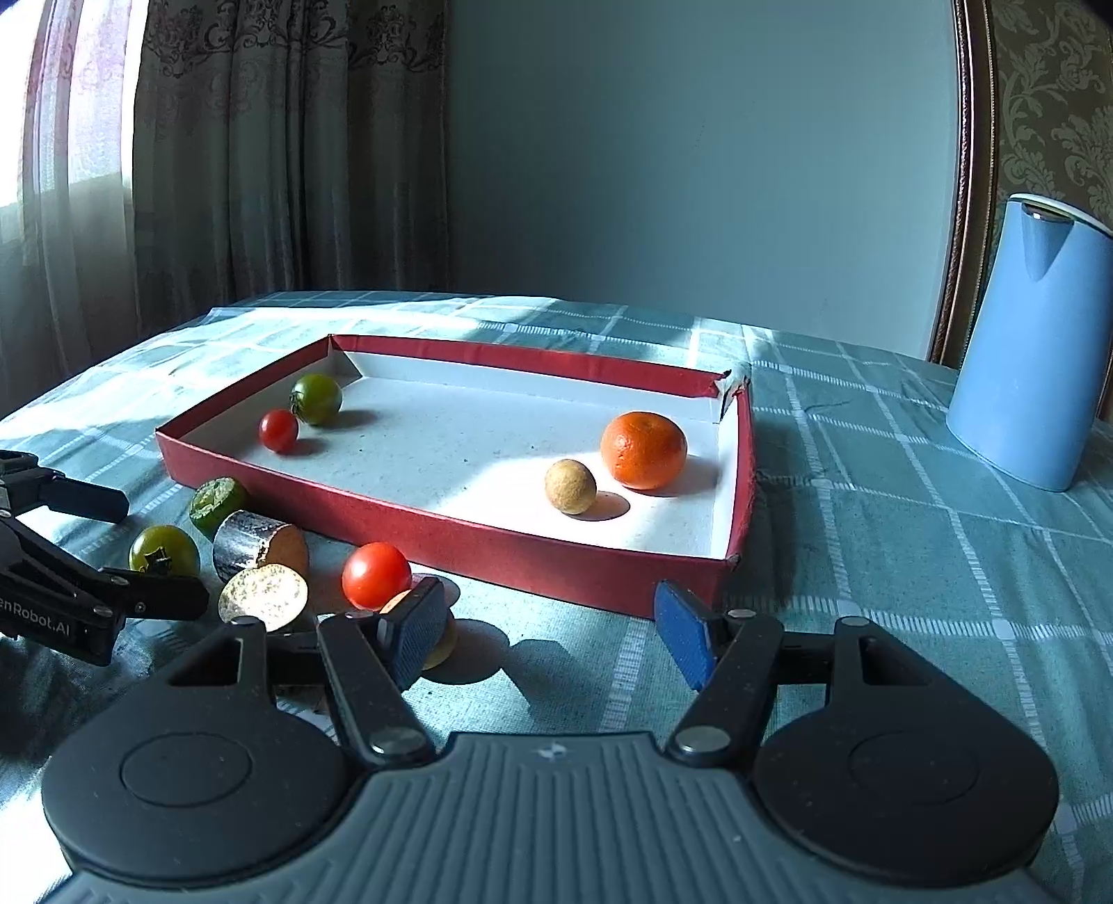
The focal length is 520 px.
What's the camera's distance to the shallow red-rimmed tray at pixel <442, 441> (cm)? Roughly 31 cm.
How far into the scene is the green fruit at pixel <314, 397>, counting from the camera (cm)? The camera is 31 cm from the green fruit at pixel <314, 397>.
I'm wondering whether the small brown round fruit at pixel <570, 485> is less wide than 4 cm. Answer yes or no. Yes.
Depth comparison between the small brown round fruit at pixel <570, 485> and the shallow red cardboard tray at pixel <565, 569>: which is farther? The small brown round fruit is further away.
